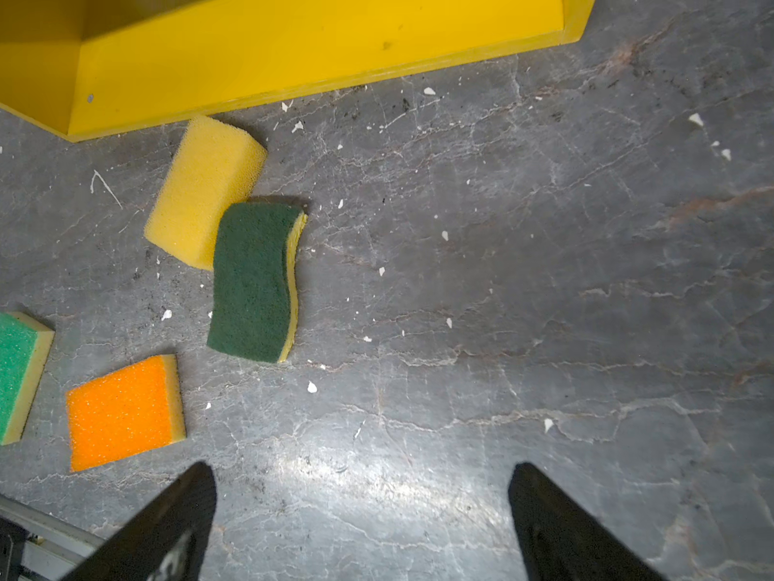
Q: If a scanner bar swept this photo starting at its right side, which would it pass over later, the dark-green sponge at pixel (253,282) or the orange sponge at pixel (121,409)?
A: the orange sponge
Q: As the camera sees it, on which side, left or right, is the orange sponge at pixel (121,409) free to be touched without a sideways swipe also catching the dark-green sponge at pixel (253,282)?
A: left
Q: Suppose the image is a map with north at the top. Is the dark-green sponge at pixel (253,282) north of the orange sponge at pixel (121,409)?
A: yes
